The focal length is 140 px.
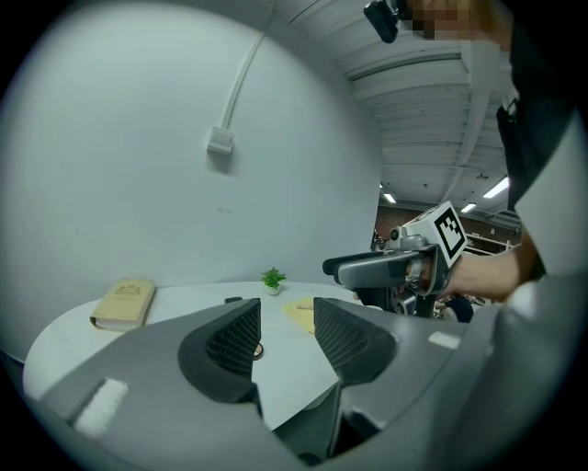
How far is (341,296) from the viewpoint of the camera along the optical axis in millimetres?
600

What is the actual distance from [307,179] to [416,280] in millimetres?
769

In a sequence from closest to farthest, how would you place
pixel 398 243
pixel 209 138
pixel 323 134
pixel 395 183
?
1. pixel 398 243
2. pixel 209 138
3. pixel 323 134
4. pixel 395 183

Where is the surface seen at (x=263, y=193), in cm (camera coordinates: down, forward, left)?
(-18.8, 63.2, 13.0)

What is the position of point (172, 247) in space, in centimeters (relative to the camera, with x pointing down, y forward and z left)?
(5.5, 42.6, 44.5)

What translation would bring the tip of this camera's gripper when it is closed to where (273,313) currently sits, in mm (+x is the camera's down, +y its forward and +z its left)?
(228, 337, 69)

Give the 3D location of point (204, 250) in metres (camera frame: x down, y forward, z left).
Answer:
(0.070, 0.509, 0.351)

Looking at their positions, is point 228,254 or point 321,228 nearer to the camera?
point 228,254

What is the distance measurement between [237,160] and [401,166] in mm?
3430

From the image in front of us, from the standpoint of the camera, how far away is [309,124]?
717 mm

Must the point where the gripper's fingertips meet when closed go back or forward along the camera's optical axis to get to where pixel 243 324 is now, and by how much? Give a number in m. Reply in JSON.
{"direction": "back", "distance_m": 0.018}

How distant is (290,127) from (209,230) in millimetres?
663

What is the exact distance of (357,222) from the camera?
135.9 cm

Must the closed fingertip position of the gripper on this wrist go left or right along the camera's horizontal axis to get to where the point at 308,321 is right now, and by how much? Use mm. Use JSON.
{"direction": "right", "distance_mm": 50}

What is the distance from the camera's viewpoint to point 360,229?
144.7 cm

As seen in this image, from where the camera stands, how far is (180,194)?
415 millimetres

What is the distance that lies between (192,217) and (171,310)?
335 millimetres

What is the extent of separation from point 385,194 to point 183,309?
16.578ft

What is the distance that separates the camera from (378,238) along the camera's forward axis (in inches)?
136.68

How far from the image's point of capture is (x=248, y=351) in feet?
0.310

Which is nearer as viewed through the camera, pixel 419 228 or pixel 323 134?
pixel 419 228

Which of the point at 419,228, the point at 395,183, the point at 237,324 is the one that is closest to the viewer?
the point at 237,324

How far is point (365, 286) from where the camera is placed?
0.128 m

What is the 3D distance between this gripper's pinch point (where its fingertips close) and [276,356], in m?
0.310

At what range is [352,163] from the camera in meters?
1.108

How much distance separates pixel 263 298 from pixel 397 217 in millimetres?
5260
